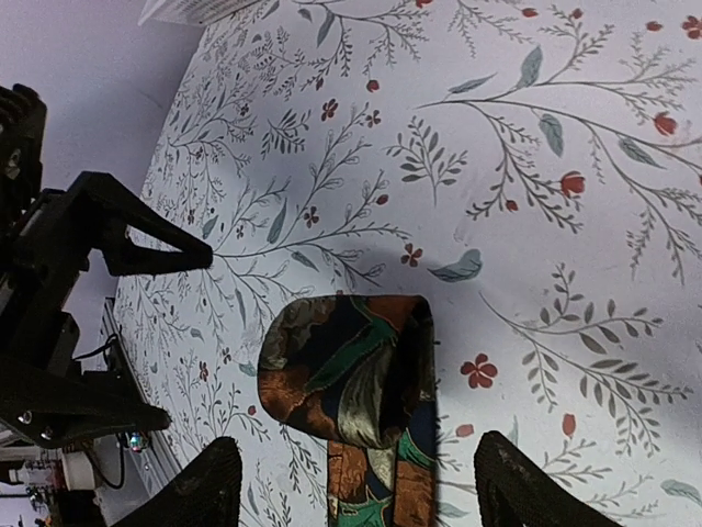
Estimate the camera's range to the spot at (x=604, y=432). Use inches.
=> around 4.6 in
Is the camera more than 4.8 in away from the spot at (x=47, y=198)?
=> yes
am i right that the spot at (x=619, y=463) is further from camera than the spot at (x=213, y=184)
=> no
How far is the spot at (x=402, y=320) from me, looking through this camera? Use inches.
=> around 5.9 in
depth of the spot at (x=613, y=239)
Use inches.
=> around 5.0 in
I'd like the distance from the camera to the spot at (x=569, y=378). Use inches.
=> around 5.2 in
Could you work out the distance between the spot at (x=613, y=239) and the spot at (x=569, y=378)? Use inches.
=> around 2.3 in
